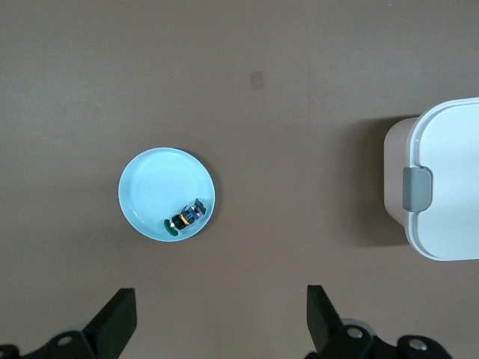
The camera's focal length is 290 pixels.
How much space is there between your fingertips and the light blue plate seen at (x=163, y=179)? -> about 0.429 m
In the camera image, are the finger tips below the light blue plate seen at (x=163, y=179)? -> yes
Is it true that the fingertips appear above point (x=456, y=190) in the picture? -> no
